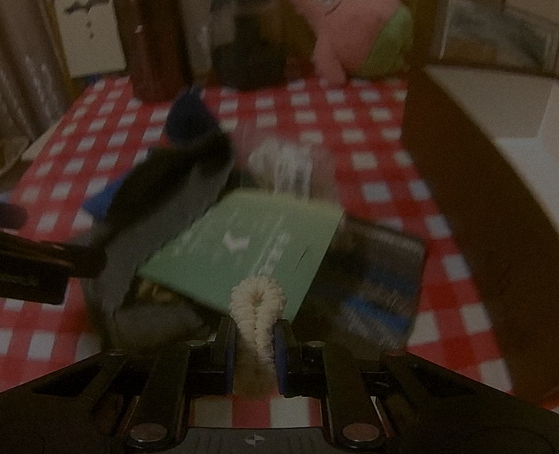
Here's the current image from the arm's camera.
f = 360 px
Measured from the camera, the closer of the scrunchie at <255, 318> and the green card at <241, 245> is the scrunchie.
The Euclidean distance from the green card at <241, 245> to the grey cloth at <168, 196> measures 0.098 m.
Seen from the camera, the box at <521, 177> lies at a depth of 0.206 m.
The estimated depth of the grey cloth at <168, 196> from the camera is 0.303 m.
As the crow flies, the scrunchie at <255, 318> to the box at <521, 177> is 0.201 m.
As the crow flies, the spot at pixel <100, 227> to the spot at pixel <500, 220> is 0.331 m.
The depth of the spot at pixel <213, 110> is 0.519 m.
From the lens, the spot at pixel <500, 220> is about 0.237 m away.
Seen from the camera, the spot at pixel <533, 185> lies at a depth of 0.371 m.
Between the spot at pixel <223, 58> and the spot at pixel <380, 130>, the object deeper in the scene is the spot at pixel <223, 58>.
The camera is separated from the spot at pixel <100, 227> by 0.295 m.
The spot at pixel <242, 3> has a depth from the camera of 0.457 m.
